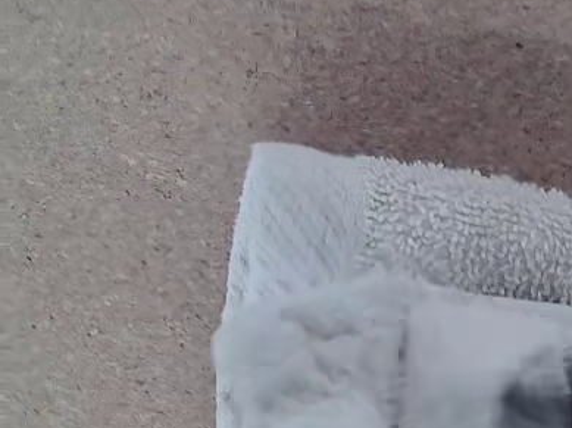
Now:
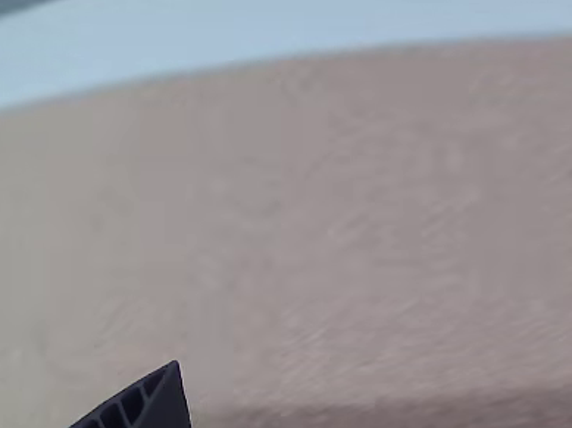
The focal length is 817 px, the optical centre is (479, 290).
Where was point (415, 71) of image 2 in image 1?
out of view
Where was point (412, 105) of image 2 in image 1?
out of view
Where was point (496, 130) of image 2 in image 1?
out of view
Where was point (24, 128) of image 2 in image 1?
out of view
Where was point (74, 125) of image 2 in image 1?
out of view
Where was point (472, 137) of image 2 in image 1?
out of view
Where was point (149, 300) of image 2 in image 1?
out of view
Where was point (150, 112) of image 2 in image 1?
out of view
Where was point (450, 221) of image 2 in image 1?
out of view
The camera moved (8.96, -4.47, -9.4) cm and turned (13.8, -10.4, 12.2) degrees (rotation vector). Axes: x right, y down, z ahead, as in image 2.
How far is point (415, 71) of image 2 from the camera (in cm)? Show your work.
Same point in image 1: out of view, so can't triangulate
Estimated depth: about 27.3 cm
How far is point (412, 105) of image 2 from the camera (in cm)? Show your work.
Same point in image 1: out of view, so can't triangulate
Estimated depth: about 27.1 cm
